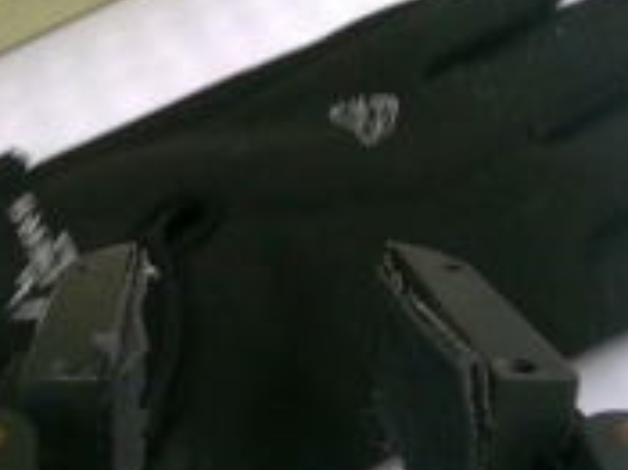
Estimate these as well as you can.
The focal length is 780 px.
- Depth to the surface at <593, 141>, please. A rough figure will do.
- Roughly 18 cm.
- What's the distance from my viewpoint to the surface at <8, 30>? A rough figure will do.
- Roughly 19 cm.
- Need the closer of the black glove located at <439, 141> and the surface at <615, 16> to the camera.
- The black glove located at <439, 141>.
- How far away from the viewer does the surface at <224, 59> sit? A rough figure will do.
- Roughly 20 cm.
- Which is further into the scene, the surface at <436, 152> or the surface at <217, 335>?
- The surface at <436, 152>.
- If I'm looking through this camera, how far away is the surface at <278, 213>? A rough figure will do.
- Roughly 16 cm.
